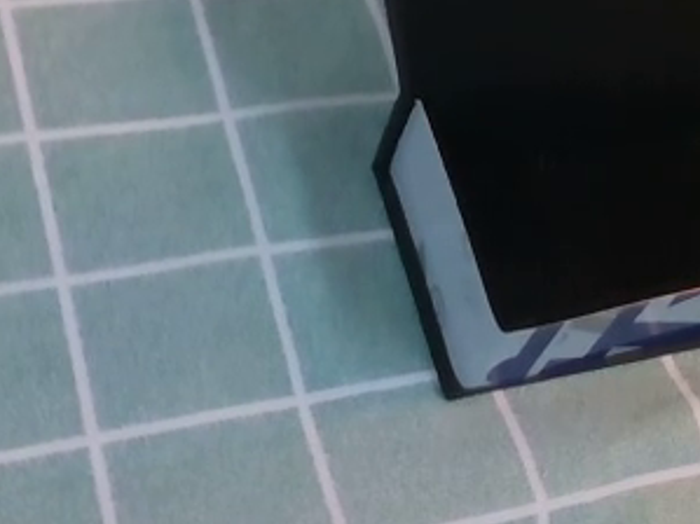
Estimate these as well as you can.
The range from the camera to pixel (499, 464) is 33.6 centimetres.
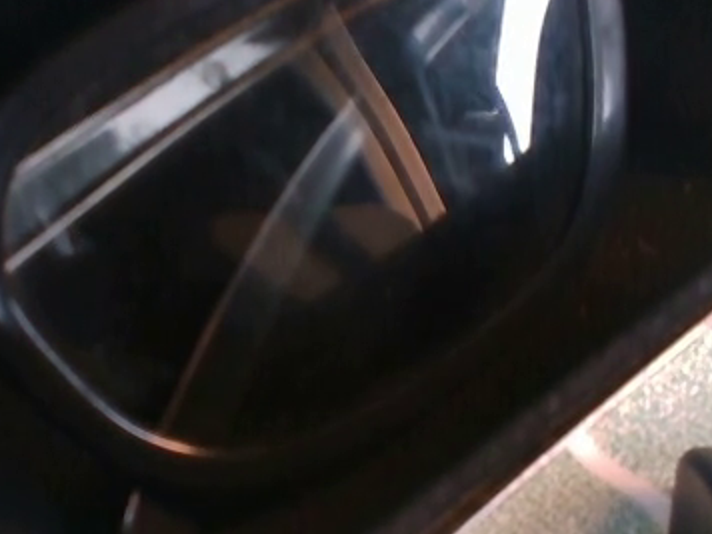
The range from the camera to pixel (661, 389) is 12.9 centimetres.
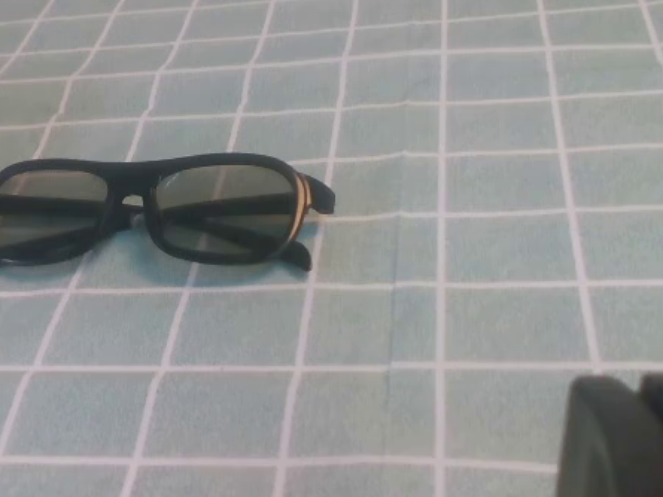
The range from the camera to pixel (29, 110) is 52.4 centimetres.
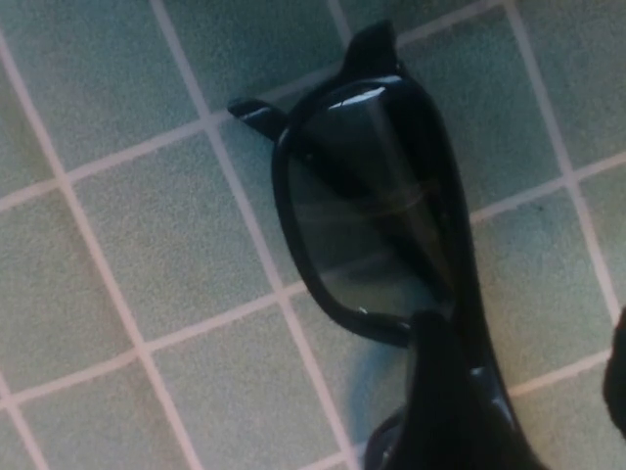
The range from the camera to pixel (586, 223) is 17.2 centimetres.
